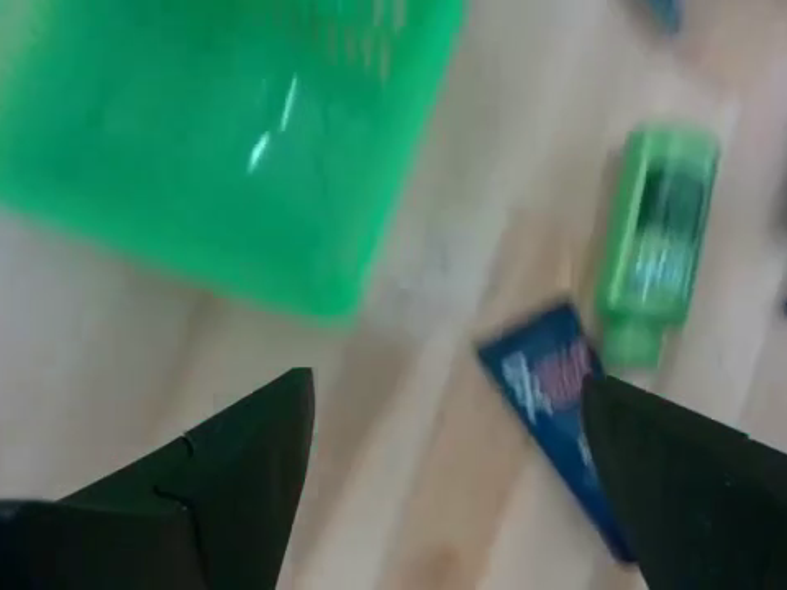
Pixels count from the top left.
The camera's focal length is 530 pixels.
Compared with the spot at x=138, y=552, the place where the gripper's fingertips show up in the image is higher.
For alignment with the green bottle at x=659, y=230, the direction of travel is right.
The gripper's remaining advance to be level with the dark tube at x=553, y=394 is 8.7 centimetres.
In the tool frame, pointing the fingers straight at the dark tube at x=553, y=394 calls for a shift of 4.9 centimetres right and 5.0 centimetres down.
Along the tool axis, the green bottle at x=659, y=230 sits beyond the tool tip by 10.5 centimetres.
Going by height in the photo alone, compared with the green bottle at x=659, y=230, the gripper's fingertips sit lower.
